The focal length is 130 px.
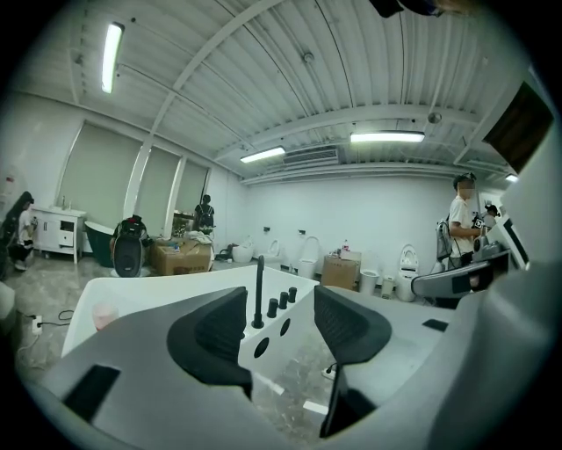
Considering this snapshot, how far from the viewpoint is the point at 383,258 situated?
3289 mm

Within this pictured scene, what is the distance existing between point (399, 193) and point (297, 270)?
4.176 meters

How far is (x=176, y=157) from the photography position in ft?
11.732

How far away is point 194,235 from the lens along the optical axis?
9.045 ft

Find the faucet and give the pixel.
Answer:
[259, 289]

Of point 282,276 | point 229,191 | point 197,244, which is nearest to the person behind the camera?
point 282,276

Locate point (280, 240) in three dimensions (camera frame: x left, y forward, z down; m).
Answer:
(0.183, 5.137, 0.753)

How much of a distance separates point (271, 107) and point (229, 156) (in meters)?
2.770

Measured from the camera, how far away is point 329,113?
2.339 m

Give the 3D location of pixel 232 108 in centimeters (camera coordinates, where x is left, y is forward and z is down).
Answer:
(124.1, 244.5, -263.9)

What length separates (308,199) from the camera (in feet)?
15.812

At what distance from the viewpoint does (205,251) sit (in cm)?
260.4

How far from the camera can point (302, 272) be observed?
3535mm

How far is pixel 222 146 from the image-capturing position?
4.005 meters

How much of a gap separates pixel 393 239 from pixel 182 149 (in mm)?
7376

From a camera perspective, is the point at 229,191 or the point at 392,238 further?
the point at 229,191

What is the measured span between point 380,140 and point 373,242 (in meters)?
2.755

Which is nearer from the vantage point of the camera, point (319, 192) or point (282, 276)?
point (282, 276)
